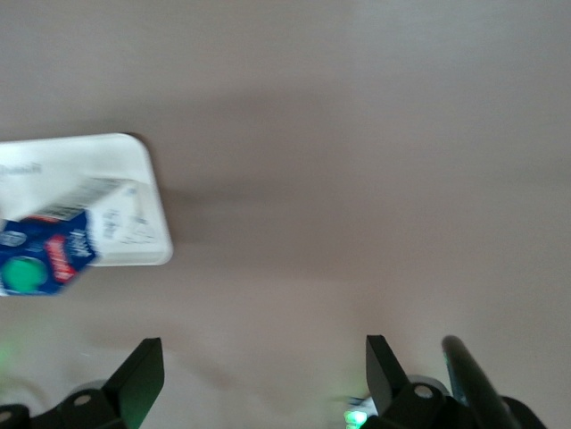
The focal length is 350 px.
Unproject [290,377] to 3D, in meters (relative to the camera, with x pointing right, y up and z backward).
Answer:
(0.005, -0.316, -0.673)

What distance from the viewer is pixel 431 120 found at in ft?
1.46

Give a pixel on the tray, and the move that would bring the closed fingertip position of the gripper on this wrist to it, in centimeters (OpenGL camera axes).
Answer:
(135, 171), offset (-21.9, 12.7, -35.5)

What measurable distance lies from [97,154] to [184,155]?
13.4 centimetres

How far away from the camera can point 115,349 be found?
701mm

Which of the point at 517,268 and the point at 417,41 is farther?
the point at 517,268

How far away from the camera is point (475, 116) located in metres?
0.43

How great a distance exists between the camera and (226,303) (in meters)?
0.61

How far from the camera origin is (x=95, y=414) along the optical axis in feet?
0.31

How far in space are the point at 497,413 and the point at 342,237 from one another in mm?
439

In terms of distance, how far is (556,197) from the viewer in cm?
46.5

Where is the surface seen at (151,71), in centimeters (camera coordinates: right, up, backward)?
(-18.4, 19.4, -46.1)

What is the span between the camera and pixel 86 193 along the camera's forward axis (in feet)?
1.57

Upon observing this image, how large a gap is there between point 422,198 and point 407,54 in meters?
0.19

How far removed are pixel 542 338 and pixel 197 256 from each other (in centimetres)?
58.5

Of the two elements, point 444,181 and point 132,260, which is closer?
point 444,181

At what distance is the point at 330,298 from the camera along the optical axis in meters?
0.58

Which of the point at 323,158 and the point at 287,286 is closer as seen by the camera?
the point at 323,158

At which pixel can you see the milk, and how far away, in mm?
(49, 246), 376 mm
